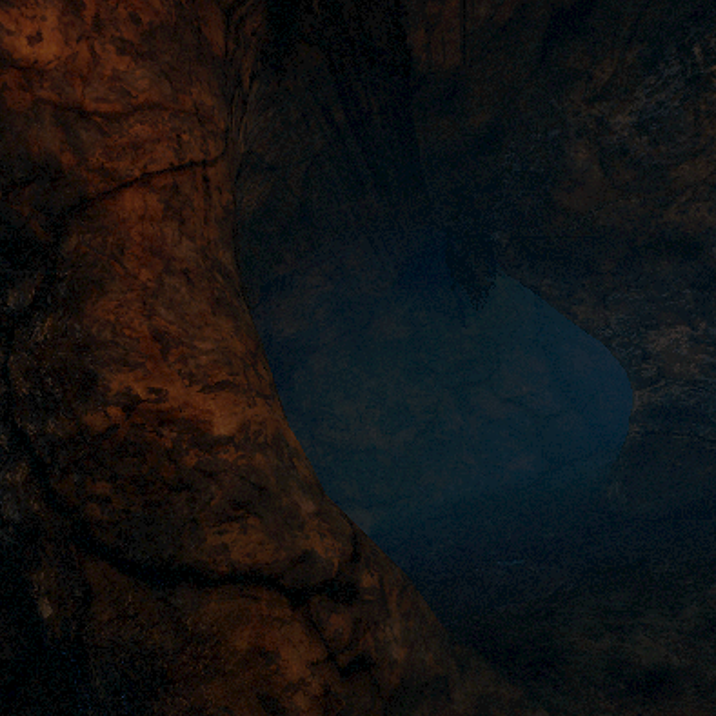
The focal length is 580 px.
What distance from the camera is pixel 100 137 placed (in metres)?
2.91

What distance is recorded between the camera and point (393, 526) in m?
11.6

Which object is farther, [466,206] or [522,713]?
[466,206]

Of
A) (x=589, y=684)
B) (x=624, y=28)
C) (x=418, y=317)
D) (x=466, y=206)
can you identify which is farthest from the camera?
(x=418, y=317)

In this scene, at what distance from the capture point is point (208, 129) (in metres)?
3.30

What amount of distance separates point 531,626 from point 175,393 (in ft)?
9.94

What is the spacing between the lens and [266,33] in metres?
3.88

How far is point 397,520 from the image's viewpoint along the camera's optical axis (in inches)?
462

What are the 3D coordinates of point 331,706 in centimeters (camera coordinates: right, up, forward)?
(-12, -156, 256)

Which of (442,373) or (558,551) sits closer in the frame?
(558,551)

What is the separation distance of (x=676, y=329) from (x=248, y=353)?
5.97 m

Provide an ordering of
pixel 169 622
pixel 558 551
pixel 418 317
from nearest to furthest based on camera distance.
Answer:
pixel 169 622 → pixel 558 551 → pixel 418 317

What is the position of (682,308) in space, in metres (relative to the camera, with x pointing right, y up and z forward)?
(3.69, 0.56, 7.14)

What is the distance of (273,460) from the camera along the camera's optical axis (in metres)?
3.00

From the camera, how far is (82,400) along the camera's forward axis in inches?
107

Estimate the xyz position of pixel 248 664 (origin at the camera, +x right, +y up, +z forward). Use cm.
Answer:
(-48, -133, 245)

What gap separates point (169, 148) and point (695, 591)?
14.4 feet

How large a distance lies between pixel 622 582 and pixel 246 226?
207 inches

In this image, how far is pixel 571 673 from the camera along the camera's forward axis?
3.54m

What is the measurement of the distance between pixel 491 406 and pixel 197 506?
1121 centimetres

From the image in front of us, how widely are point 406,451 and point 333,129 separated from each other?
25.8 ft

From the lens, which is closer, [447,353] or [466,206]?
[466,206]

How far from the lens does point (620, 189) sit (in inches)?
245
